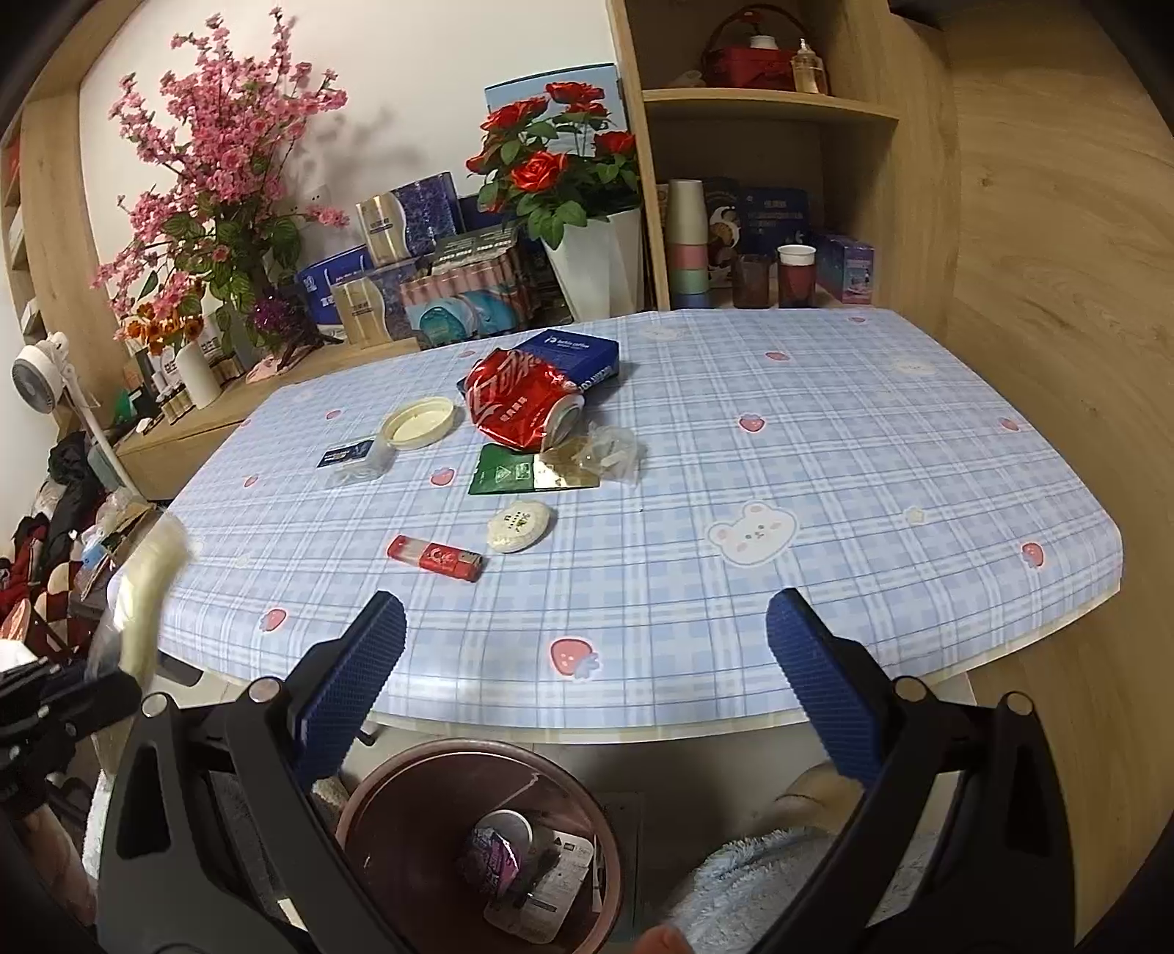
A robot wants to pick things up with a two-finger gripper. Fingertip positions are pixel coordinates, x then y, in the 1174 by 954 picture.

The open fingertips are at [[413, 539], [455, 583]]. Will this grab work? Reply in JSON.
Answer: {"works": false, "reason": "slips"}

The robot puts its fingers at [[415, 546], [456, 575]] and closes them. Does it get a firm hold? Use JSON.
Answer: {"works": false, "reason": "too_narrow"}

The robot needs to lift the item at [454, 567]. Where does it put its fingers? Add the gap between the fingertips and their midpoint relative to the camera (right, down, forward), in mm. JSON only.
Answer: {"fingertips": [[418, 580], [448, 540]], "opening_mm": 44, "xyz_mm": [-119, 69, 329]}

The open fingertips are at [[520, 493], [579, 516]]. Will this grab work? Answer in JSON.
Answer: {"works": false, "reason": "slips"}

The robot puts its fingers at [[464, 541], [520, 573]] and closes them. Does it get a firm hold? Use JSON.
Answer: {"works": false, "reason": "slips"}

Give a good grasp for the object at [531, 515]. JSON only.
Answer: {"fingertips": [[497, 506], [553, 553]]}

